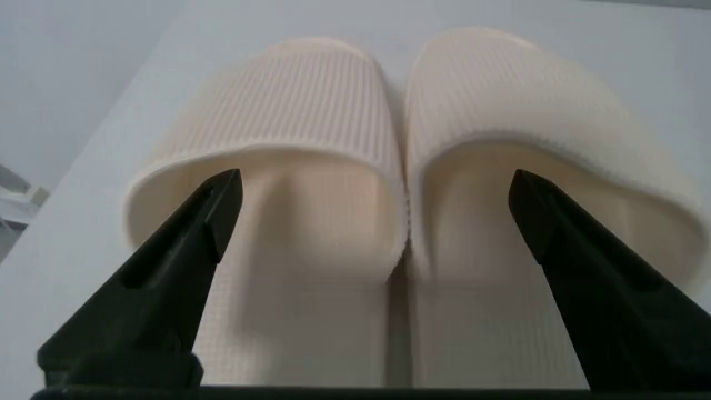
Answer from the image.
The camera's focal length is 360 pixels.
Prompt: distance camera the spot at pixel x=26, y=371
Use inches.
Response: That's 6.1 inches.

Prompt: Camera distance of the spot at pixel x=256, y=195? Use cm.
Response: Estimated at 16.9 centimetres.

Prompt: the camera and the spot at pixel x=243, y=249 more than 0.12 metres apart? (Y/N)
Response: Y

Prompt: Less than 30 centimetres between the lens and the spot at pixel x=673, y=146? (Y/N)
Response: Y

